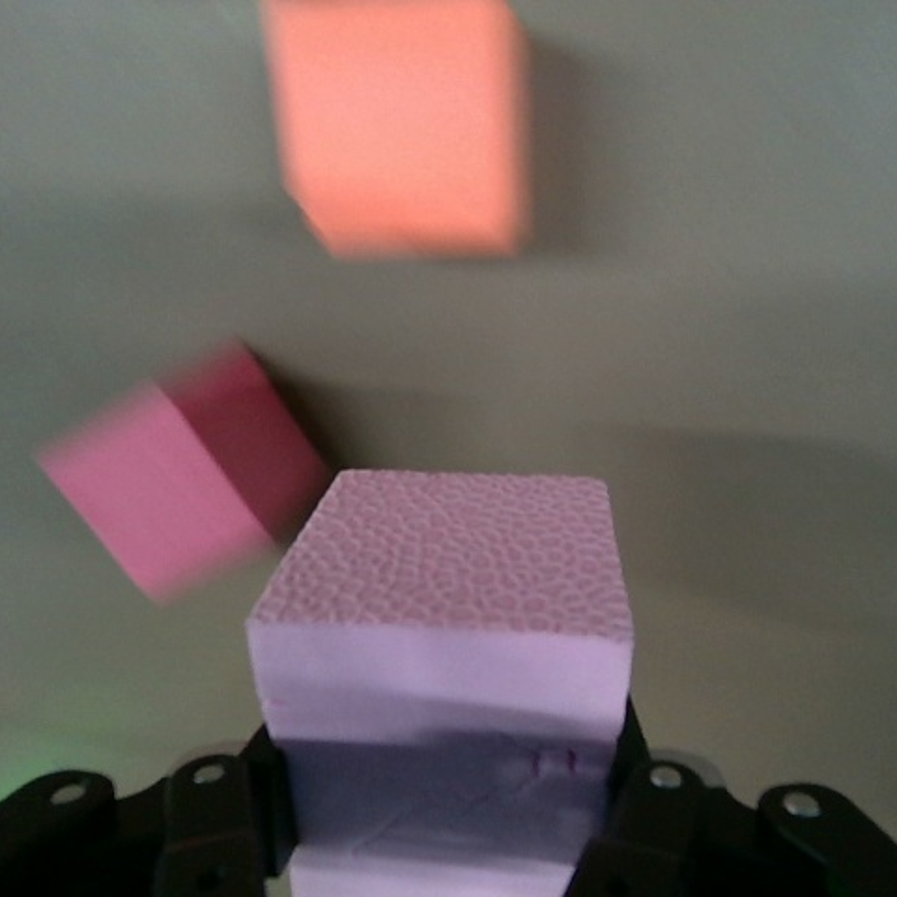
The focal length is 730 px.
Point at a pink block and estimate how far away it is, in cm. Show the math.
Position in the image: (191, 471)
Edges: (97, 534), (288, 414)
Size in the image = √((288 - 97)² + (534 - 414)²) = 226 px
Actual size ≈ 7.9 cm
Distance = focal length · actual size / size in the image = 730 · 7.9 / 226 = 25.5 cm
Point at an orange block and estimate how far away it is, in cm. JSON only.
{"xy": [398, 94], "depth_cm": 18.6}
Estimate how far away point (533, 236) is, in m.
0.254
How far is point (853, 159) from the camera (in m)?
0.233
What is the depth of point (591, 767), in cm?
12.1
